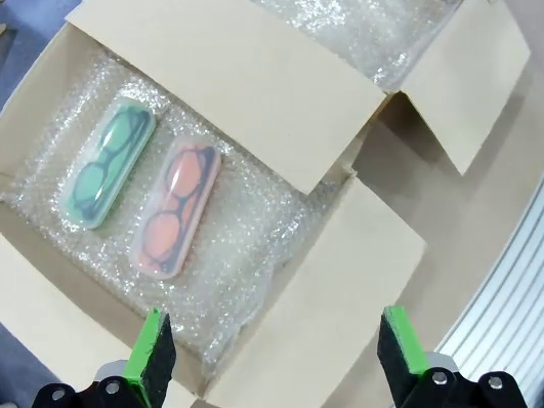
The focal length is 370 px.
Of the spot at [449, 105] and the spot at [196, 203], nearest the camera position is the spot at [449, 105].
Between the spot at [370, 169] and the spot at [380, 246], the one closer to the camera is the spot at [380, 246].
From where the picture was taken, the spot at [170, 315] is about 16.2 inches away.
